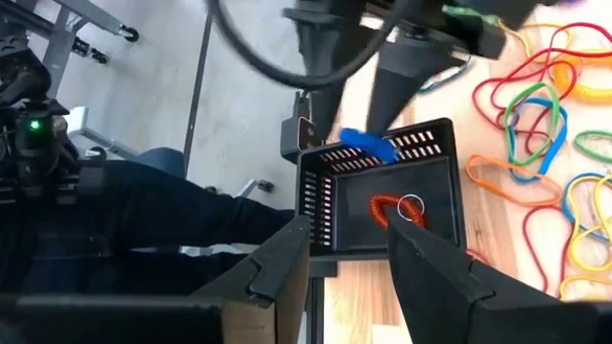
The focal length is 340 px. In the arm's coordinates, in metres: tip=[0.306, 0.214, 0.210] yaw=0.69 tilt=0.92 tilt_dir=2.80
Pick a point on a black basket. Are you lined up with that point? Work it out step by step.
Black basket: at (343, 176)
Going straight down, the gripper lands at: (480, 279)
Error right in the picture ~ -0.122 m
Error up in the picture ~ 0.116 m
Picture right, in the arm's axes = (cos(yaw), sin(yaw)) = (cos(0.69), sin(0.69)) = (0.771, 0.637)
Picture up, in the arm's axes = (-sin(yaw), cos(yaw)) = (-0.637, 0.771)
Move = error right * picture right + error up * picture up = -0.122 * (0.771, 0.637) + 0.116 * (-0.637, 0.771) = (-0.168, 0.012) m
Target = tip + move = (0.306, 0.214) + (-0.168, 0.012) = (0.138, 0.226) m
Distance to move = sqrt((-0.168)**2 + 0.012**2) = 0.168 m
Lined up (within 0.02 m)? 0.168 >= 0.02, so no
